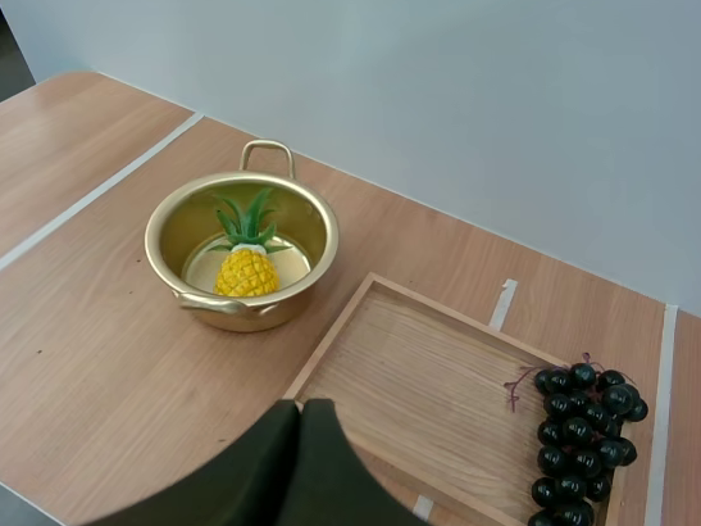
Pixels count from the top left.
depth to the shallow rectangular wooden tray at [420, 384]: 17 in
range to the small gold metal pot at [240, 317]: 16 in
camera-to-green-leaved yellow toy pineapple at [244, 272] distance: 17 in
